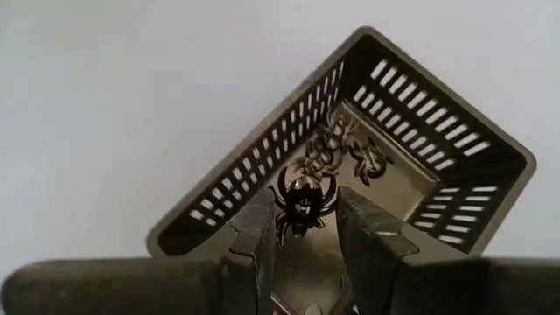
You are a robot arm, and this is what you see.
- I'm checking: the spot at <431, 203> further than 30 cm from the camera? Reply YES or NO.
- NO
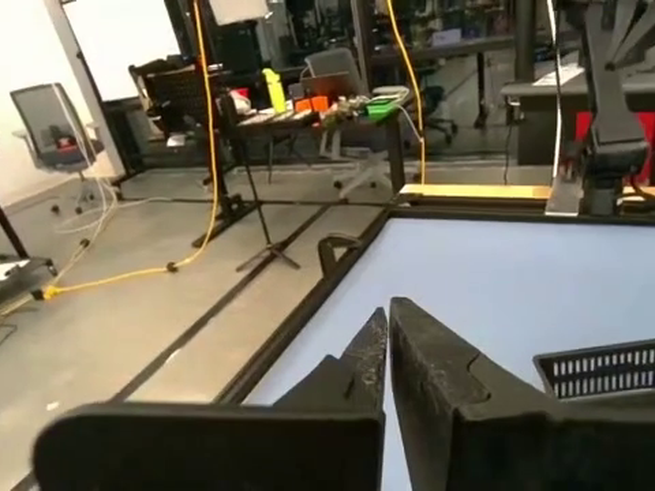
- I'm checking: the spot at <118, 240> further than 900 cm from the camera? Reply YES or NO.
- NO
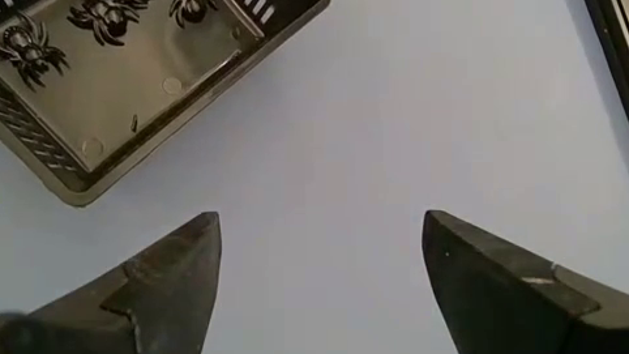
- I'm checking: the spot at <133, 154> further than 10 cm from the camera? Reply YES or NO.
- YES
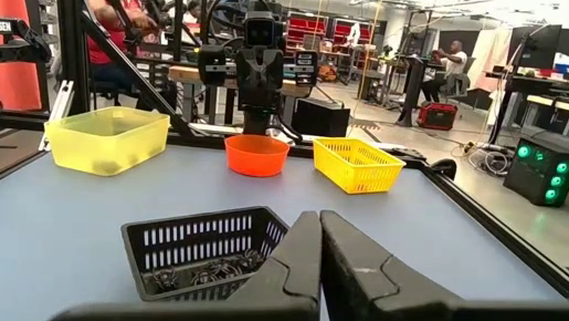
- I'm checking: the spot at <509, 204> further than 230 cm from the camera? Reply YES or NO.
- YES
